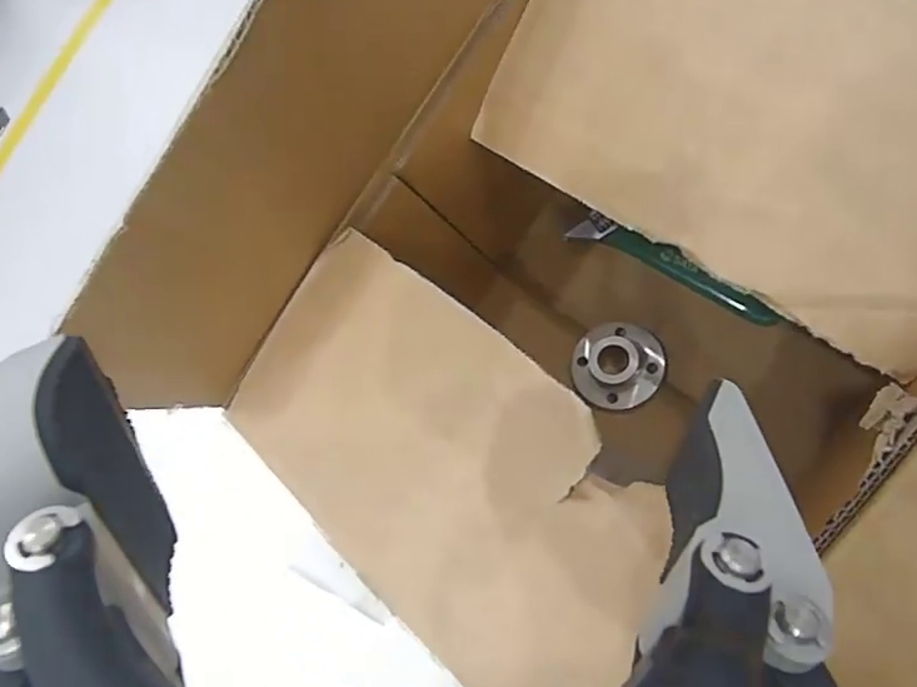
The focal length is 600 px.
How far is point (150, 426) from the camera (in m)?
0.57
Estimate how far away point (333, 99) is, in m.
0.24
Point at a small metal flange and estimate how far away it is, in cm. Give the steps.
Location: (617, 363)
Edges: (571, 368), (666, 368)
Apparent size = 666 - 571 = 95 px
Real size ≈ 5.7 cm
Depth = focal length * real size / apparent size = 600 * 5.7 / 95 = 36.0 cm
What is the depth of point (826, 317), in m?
0.22
